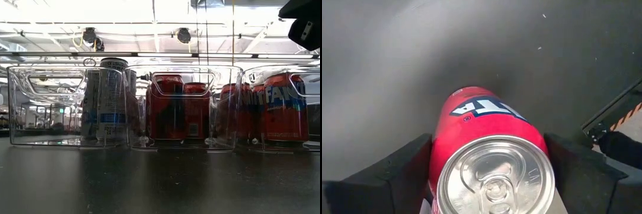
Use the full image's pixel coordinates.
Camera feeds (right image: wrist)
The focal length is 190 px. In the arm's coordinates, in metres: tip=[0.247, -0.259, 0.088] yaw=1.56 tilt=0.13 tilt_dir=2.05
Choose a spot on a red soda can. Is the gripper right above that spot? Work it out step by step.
Red soda can: at (485, 124)
Where the gripper would land: (487, 142)
Offset right in the image ≈ -0.005 m
Offset up in the image ≈ 0.019 m
Image right, in the arm's axes = (cos(yaw), sin(yaw)) = (cos(1.56), sin(1.56)) = (0.011, 1.000)
Image up, in the arm's axes = (-sin(yaw), cos(yaw)) = (-1.000, 0.011)
Move = offset right × image right + offset up × image up = -0.005 × (0.011, 1.000) + 0.019 × (-1.000, 0.011) = (-0.019, -0.005) m
Goal = tip + move = (0.247, -0.259) + (-0.019, -0.005) = (0.228, -0.264) m
Length of the move = √((-0.019)² + (-0.005)²) = 0.01965 m
Lined up (within 0.02 m)? 0.01965 < 0.02, so yes
